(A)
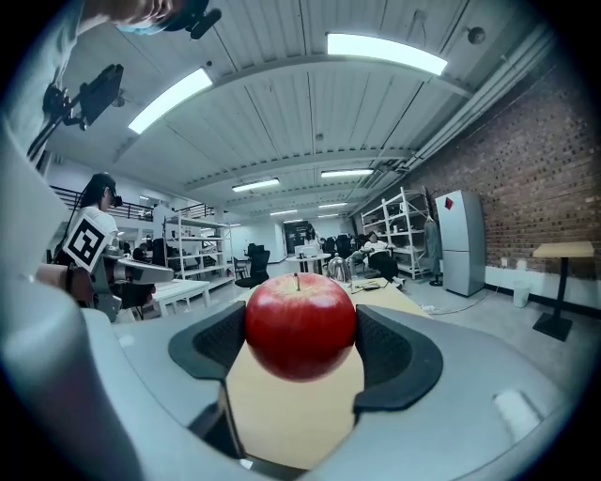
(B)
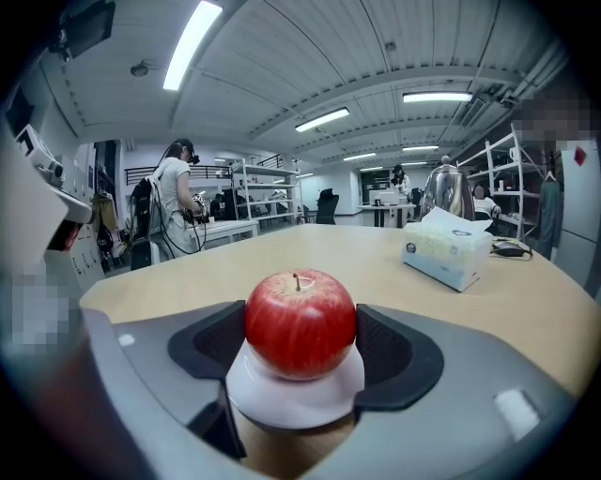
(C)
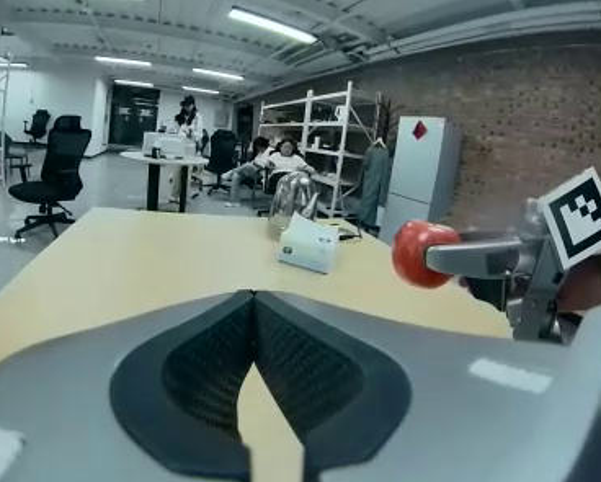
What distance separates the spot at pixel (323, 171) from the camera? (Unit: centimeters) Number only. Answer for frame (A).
291
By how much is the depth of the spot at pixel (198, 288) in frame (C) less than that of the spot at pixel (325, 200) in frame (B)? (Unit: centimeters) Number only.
202
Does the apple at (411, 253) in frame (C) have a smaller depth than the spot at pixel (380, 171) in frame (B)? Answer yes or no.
yes
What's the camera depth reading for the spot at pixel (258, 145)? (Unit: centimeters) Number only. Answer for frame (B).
356
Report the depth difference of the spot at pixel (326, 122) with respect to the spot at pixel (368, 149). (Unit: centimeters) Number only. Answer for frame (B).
-166
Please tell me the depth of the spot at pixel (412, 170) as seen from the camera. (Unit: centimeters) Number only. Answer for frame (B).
435
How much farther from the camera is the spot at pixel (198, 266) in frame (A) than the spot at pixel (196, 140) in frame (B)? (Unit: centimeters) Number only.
110
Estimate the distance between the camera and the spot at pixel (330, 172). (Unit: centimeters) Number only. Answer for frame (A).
288
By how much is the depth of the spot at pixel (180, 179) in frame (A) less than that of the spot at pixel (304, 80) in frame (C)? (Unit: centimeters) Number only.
169
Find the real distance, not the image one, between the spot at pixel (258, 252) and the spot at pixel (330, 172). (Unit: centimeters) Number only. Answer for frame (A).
231
